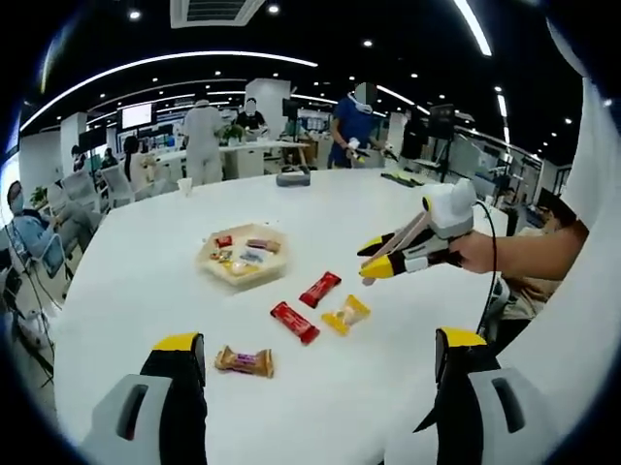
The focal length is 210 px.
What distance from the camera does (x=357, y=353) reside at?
0.273m

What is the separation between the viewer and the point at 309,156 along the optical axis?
4.224 metres

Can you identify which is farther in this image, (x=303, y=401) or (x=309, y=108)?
(x=309, y=108)

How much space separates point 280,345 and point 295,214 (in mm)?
469

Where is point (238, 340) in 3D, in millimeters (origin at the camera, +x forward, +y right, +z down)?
(272, -120, 158)

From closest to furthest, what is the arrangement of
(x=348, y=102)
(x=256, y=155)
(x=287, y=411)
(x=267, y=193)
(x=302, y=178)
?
(x=287, y=411) → (x=267, y=193) → (x=302, y=178) → (x=348, y=102) → (x=256, y=155)

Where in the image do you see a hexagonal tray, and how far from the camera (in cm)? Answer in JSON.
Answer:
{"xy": [243, 256], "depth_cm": 43.0}

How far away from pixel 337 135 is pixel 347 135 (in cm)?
8.8

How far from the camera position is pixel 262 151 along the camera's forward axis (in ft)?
8.762

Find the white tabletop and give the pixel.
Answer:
[126,292]

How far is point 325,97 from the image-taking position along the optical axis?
16.704 ft

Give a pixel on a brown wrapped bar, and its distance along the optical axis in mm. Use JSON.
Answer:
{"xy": [243, 361], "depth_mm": 223}

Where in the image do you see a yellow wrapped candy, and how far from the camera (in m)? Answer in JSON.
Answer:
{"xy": [345, 316], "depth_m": 0.317}

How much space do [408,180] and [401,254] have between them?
4.143 feet

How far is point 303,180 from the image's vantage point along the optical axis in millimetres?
970

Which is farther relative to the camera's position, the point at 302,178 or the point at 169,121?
the point at 169,121

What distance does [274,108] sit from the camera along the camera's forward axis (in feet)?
15.743

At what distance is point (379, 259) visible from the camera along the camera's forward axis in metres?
0.278

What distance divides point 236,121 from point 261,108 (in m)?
1.801

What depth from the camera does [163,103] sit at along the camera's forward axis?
12.338ft

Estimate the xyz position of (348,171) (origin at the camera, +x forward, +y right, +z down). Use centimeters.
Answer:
(136.6, 22.8, -45.9)
